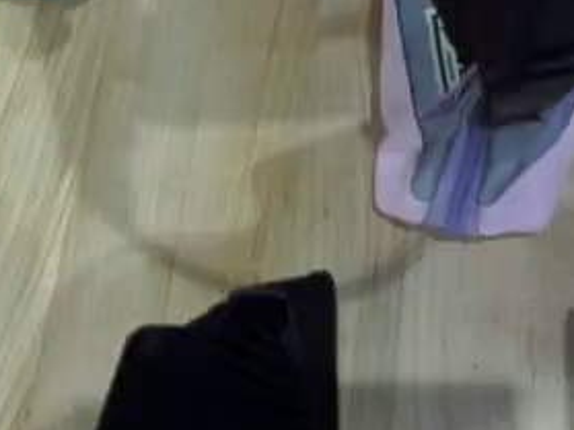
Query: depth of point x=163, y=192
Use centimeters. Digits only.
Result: 31.1
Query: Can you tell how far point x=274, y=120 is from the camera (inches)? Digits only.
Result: 12.5
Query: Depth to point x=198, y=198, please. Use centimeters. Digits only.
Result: 30.9
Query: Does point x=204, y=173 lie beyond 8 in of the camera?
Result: Yes.
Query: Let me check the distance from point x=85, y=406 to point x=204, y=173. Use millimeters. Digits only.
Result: 102
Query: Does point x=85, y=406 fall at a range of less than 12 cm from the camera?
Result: No.
